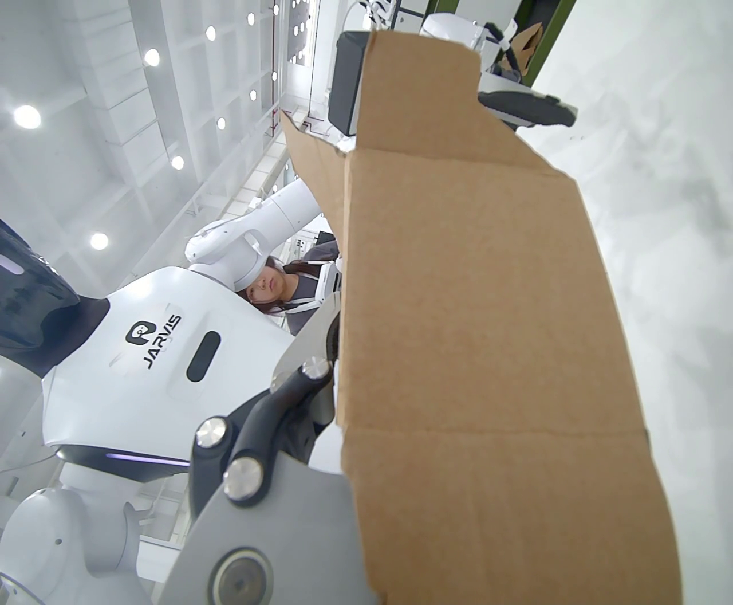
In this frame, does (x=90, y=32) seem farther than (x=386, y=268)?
Yes

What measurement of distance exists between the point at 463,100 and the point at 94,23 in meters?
5.29

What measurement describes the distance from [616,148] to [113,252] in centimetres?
565.1

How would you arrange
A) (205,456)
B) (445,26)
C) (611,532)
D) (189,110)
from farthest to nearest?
(189,110)
(445,26)
(205,456)
(611,532)

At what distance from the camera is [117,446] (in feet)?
0.97

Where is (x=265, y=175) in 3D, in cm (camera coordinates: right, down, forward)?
(-212.5, -279.8, 641.2)

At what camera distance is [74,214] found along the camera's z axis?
361.8 cm

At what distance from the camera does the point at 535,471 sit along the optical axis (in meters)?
0.05

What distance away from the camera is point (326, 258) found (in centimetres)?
109.6

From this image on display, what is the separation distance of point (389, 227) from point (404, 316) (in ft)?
0.08

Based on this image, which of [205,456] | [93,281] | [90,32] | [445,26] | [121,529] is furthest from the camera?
[93,281]

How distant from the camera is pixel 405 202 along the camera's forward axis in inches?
2.93

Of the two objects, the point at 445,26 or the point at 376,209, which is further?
the point at 445,26

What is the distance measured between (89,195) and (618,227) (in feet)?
18.19

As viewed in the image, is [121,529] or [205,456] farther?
[121,529]

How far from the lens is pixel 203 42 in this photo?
4.21 m

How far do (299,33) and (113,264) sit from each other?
6151 millimetres

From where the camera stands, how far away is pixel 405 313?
0.06 meters

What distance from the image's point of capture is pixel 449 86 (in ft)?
0.25

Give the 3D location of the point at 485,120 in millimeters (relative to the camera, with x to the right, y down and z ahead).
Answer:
(39, -52, 78)

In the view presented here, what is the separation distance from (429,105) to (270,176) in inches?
283.30

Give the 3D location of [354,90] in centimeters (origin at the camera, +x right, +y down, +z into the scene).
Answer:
(0.0, -15.4, 20.0)

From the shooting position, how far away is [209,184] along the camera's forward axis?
5.46 m
